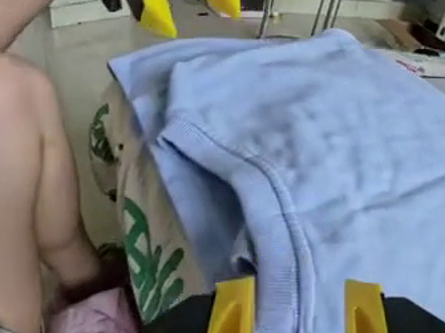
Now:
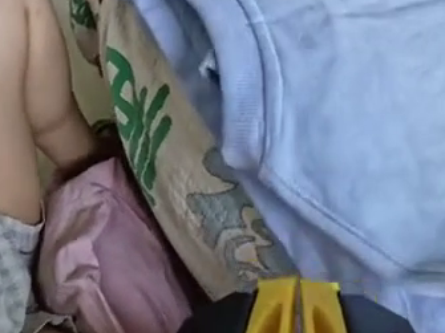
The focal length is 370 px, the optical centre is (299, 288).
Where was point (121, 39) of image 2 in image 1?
[139, 192]
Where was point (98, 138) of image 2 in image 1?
[103, 262]
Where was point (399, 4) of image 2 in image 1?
[407, 188]
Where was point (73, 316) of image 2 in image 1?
out of view
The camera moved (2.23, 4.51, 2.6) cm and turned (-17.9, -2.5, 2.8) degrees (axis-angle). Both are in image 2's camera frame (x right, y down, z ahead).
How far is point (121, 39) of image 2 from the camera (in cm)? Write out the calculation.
In image 1: (139, 192)
Lens distortion: too large to triangulate
Estimated depth ≈ 27.5 cm
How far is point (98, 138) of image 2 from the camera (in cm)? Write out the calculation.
In image 1: (103, 262)
Lens distortion: too large to triangulate
Estimated depth ≈ 55.2 cm
